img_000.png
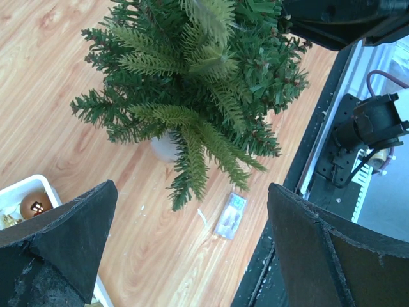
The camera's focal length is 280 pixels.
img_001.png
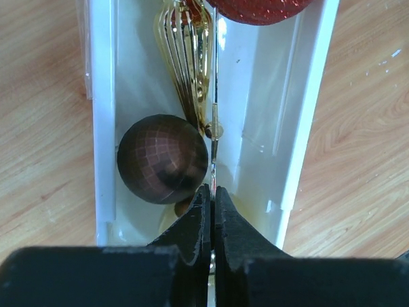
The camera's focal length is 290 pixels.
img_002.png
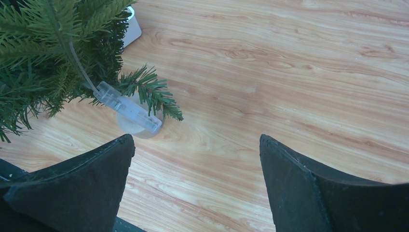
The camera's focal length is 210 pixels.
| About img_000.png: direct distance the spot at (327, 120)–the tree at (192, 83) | 478 mm |
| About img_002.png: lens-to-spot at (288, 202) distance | 94 mm |
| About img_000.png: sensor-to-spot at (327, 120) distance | 593 mm |
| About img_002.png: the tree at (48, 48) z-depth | 136 mm |
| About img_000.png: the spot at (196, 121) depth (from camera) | 207 mm |
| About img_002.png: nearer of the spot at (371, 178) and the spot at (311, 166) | the spot at (311, 166) |
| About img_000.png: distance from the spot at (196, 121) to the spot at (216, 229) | 317 mm |
